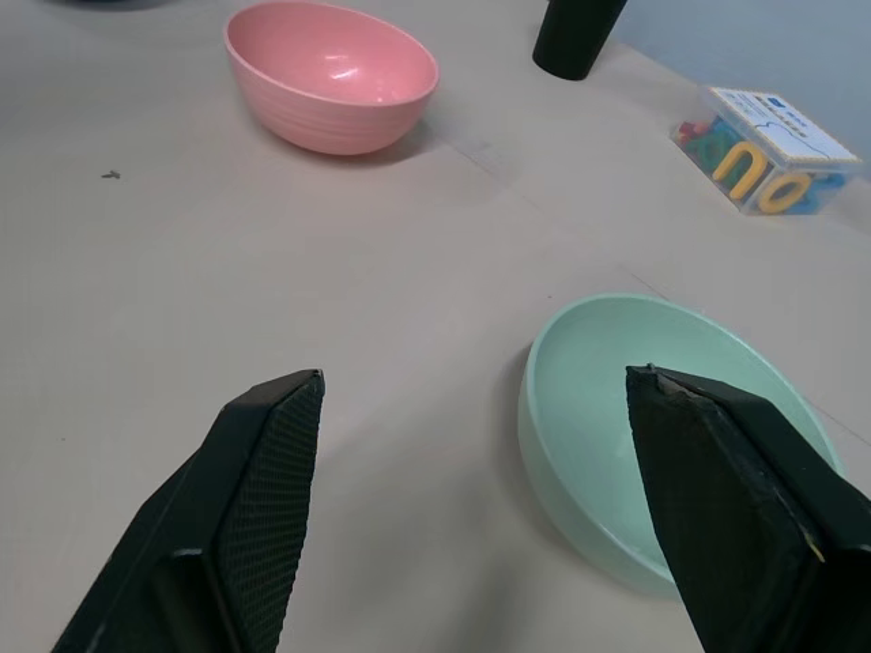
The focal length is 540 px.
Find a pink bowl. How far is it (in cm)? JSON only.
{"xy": [334, 78], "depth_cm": 37.7}
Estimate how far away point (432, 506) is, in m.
0.208
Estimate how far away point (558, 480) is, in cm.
18.5
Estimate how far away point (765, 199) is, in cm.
43.8
